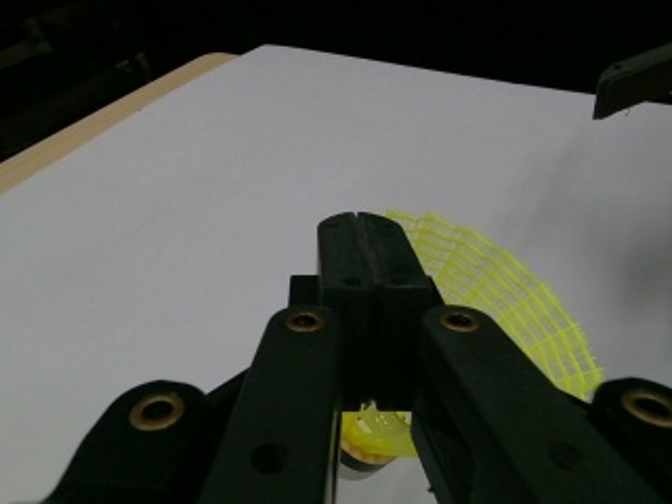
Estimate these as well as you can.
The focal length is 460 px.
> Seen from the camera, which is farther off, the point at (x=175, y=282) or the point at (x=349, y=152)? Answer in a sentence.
I think the point at (x=349, y=152).
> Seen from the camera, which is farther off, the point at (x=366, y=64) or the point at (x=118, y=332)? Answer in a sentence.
I think the point at (x=366, y=64).
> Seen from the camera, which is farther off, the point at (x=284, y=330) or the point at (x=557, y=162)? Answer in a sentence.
I think the point at (x=557, y=162).
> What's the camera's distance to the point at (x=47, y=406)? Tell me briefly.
Roughly 0.219 m.
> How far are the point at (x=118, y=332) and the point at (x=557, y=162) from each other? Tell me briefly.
Approximately 0.315 m.
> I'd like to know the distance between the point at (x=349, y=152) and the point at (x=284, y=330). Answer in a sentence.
The distance is about 0.305 m.
